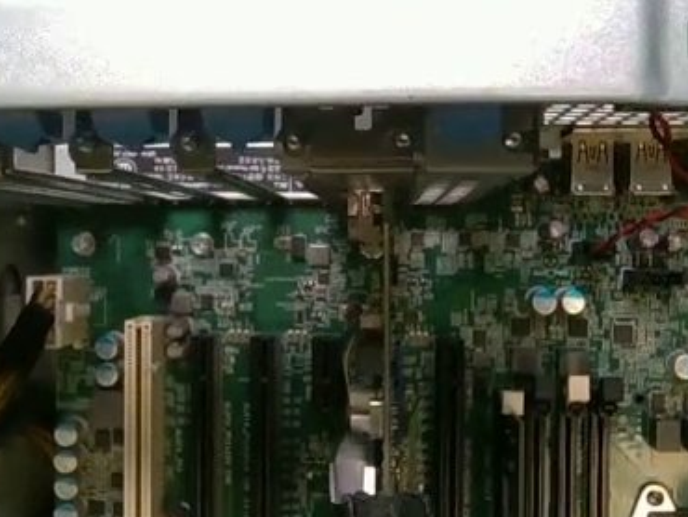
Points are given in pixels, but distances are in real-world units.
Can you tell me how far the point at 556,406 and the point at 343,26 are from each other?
17.6 cm

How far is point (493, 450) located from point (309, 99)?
18.0 cm

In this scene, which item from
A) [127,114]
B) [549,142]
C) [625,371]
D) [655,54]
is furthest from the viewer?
[625,371]

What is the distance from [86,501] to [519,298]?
165 millimetres

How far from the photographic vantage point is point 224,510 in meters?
0.252

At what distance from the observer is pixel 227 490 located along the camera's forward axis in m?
0.252

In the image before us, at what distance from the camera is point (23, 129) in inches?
5.17

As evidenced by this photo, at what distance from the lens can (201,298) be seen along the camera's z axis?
25.1 centimetres

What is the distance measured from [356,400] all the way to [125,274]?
108 mm

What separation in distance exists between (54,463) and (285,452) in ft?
0.280

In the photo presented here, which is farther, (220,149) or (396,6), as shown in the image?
(220,149)

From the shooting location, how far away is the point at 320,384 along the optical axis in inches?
9.57

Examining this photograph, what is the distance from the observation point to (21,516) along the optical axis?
0.803ft

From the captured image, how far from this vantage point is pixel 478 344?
0.247 meters

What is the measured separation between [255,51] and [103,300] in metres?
0.178

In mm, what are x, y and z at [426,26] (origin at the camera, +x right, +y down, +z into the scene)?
(11, -31, 96)

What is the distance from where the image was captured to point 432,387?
0.248m

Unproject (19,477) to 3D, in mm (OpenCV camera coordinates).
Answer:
(-109, 74, 245)

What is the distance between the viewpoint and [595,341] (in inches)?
9.64

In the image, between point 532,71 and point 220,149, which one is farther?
point 220,149

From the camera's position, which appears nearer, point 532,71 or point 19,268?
point 532,71

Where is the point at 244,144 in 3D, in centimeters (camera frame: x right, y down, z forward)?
(-1.8, -2.1, 13.3)

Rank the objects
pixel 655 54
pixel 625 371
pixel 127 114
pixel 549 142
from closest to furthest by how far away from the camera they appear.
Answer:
pixel 655 54 → pixel 127 114 → pixel 549 142 → pixel 625 371
